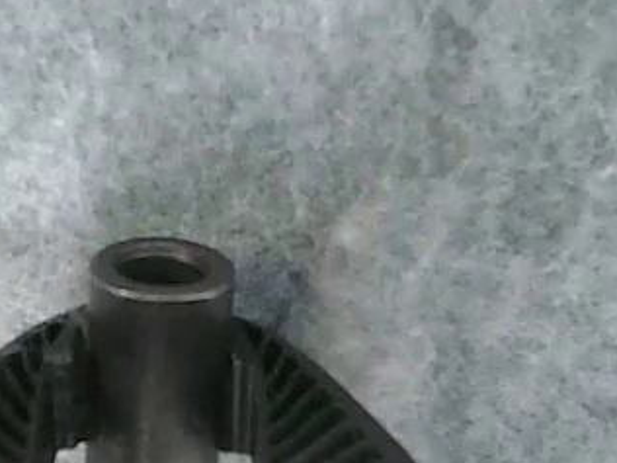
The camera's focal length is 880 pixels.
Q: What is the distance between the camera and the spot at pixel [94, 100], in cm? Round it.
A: 12 cm
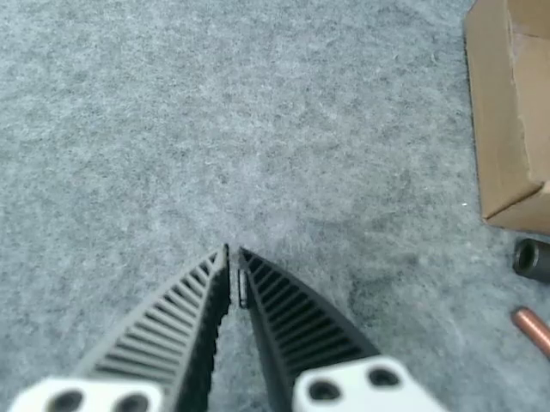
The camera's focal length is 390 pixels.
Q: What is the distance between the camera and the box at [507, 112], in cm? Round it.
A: 18 cm
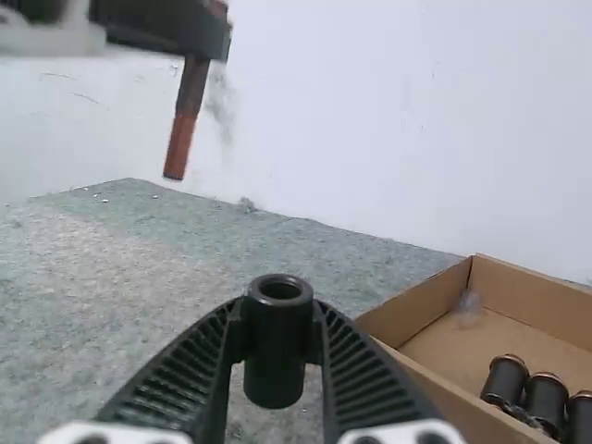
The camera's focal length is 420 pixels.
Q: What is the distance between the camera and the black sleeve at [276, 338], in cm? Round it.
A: 11 cm
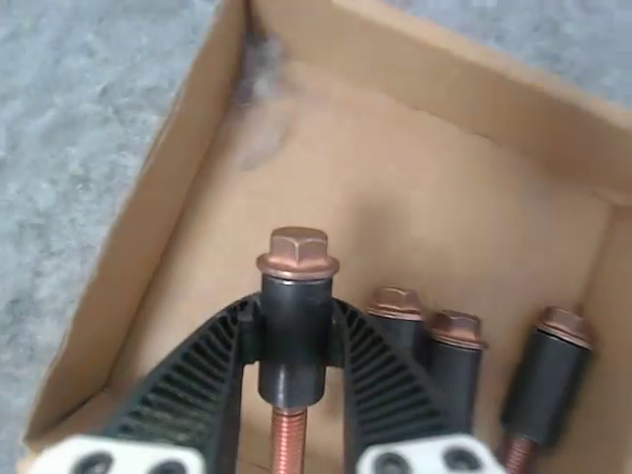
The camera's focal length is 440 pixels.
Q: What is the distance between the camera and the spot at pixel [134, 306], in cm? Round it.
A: 15 cm
